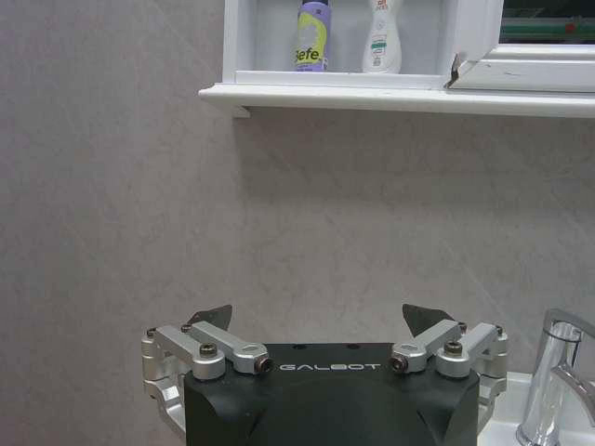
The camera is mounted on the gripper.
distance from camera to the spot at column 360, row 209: 21.2 in.
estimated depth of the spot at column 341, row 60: 20.1 in.
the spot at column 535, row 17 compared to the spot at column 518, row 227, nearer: The spot at column 535, row 17.
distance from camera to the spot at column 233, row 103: 17.3 in.
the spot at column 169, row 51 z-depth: 21.4 in.
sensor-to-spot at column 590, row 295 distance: 20.2 in.
